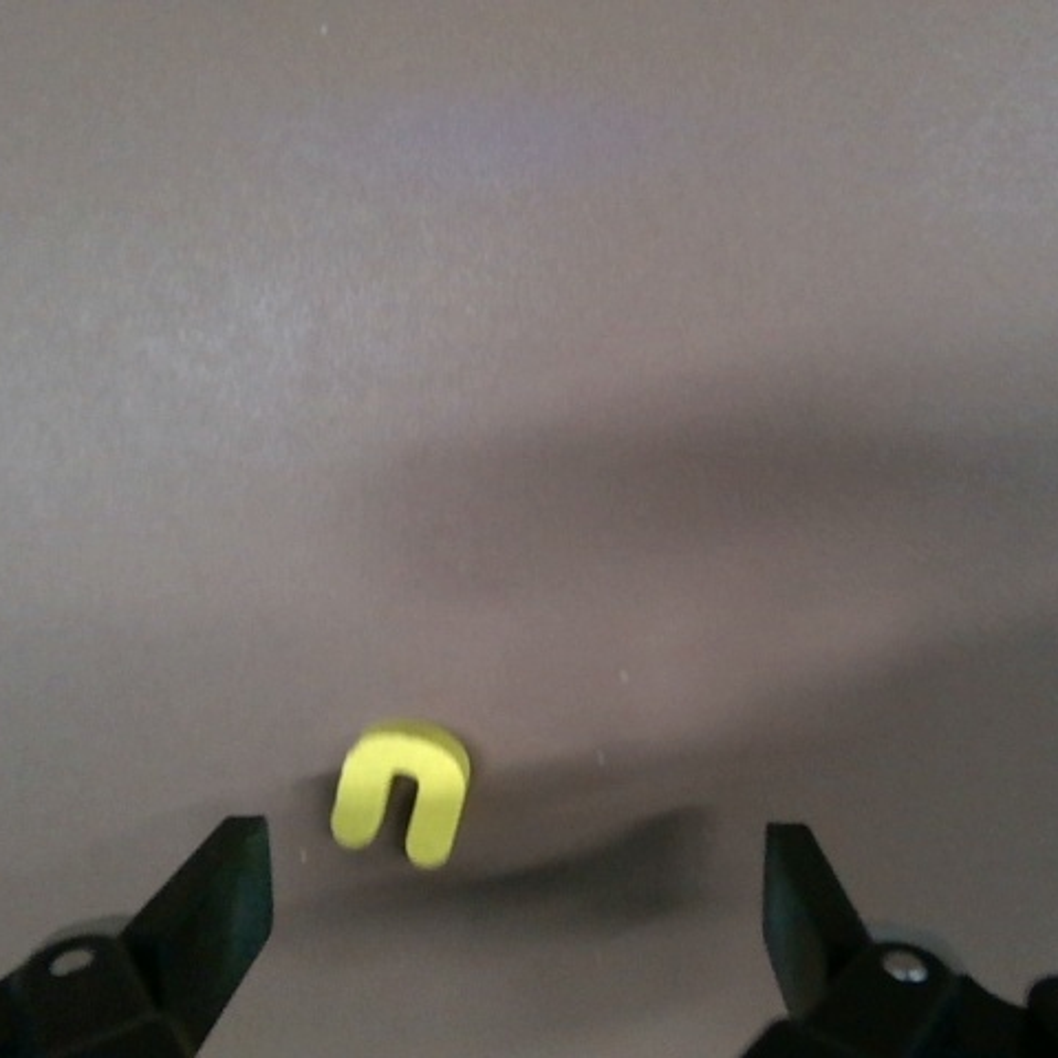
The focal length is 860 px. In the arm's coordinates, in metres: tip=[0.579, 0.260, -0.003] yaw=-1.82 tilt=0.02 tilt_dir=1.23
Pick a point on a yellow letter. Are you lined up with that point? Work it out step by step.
Yellow letter: pixel (422, 750)
Spot straight below the gripper: (526, 833)
Error right in the picture ≈ -0.018 m
Error up in the picture ≈ 0.021 m
Picture right, in the arm's axes = (cos(yaw), sin(yaw)) = (cos(-1.82), sin(-1.82)) = (-0.247, -0.969)
Picture up, in the arm's axes = (-sin(yaw), cos(yaw)) = (0.969, -0.247)
Move = error right × picture right + error up × picture up = -0.018 × (-0.247, -0.969) + 0.021 × (0.969, -0.247) = (0.025, 0.012) m
Target = tip + move = (0.579, 0.260) + (0.025, 0.012) = (0.604, 0.272) m
Length of the move = √(0.025² + 0.012²) = 0.028 m
Lined up (within 0.02 m)? 0.028 ≥ 0.02, so no
